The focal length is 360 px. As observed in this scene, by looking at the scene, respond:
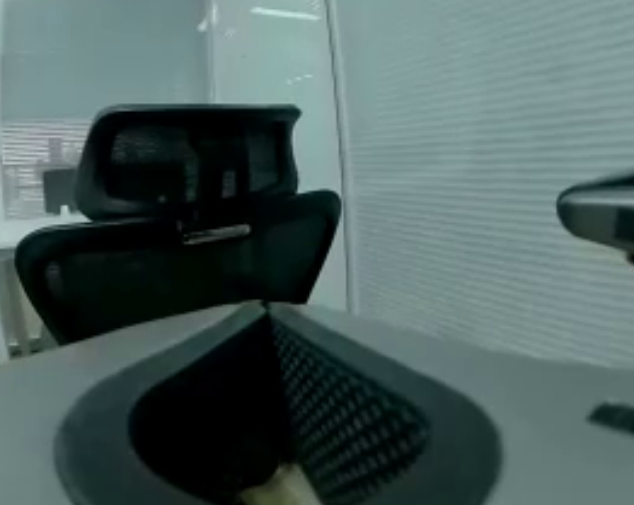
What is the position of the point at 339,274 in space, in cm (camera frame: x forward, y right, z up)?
(134.6, 8.1, -7.8)

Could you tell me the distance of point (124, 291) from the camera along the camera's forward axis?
45.7 centimetres

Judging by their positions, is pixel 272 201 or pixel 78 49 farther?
pixel 78 49

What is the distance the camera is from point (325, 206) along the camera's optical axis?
0.617 m

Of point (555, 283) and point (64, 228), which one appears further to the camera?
point (555, 283)

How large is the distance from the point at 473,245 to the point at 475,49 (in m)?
0.470

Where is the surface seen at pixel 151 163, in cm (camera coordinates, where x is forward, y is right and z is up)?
(41.8, -20.7, 10.4)

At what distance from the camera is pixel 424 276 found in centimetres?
105.4

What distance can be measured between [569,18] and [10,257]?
186.7cm

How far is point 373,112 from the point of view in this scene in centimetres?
104.9

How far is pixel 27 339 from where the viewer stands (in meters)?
1.728

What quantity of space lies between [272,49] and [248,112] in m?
1.200

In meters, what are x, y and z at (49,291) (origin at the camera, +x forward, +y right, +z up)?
(0.414, -0.336, -0.071)

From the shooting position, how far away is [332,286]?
1.394 meters

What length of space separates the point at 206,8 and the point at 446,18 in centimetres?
178.5

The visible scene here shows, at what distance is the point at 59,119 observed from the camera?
1591 millimetres

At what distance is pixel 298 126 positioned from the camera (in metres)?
1.360

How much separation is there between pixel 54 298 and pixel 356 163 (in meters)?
0.946

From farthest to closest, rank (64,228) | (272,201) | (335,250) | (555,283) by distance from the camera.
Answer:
1. (335,250)
2. (555,283)
3. (272,201)
4. (64,228)

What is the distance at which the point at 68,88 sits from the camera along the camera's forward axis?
1572mm

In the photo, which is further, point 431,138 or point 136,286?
point 431,138

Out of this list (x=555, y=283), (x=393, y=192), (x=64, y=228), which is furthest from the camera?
(x=393, y=192)

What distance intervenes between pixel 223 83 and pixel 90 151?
65.93 inches
